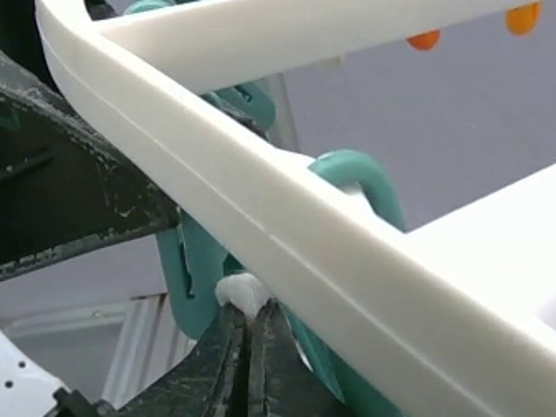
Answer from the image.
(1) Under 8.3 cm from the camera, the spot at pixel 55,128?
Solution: No
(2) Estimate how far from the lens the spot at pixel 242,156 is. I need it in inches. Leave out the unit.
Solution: 3.8
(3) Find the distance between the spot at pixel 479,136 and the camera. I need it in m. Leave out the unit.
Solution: 0.684
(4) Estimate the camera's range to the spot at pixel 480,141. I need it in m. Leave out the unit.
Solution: 0.688
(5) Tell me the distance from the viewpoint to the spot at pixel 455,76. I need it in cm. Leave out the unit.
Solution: 64.9
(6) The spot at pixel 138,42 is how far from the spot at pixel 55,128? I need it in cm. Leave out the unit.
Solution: 3.3
